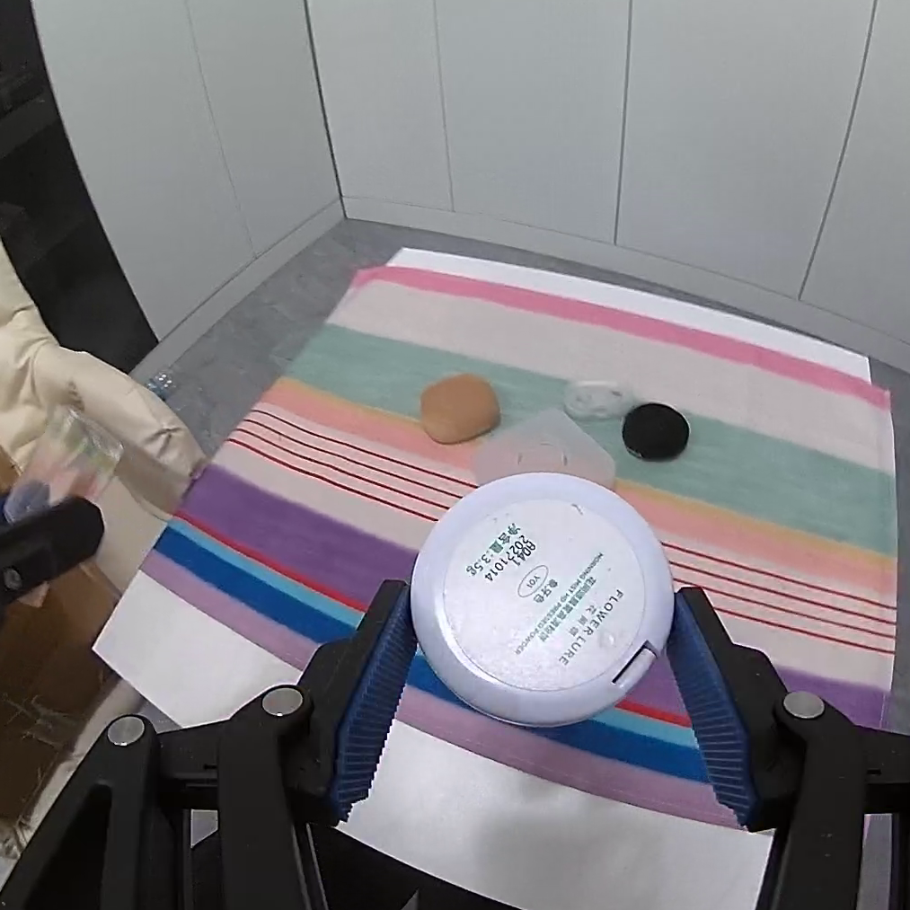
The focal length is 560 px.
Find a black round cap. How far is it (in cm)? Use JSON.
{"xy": [656, 432], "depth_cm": 43.1}
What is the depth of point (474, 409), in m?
0.440
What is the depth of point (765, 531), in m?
0.383
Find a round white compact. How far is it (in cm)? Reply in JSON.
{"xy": [541, 594], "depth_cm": 11.1}
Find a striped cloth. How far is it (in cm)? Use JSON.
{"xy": [321, 497], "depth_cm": 40.5}
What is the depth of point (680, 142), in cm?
102.9
